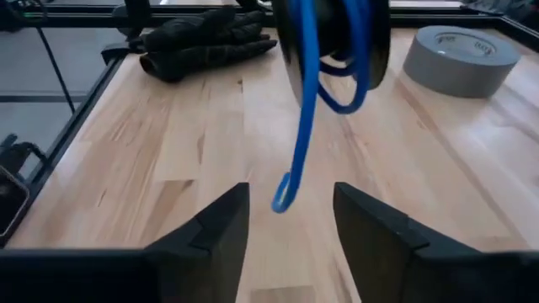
Which way is the grey tape roll, left or right of the gripper jaws? Answer: right
What lateral offset do the fingertips have to make up to be aligned with the black spool, in mm? Roughly is fine. Answer: right: 13
Relative to the claw's center line in the wrist camera, how far up or down is the grey tape roll, in mm? Roughly is fine. Answer: up: 42
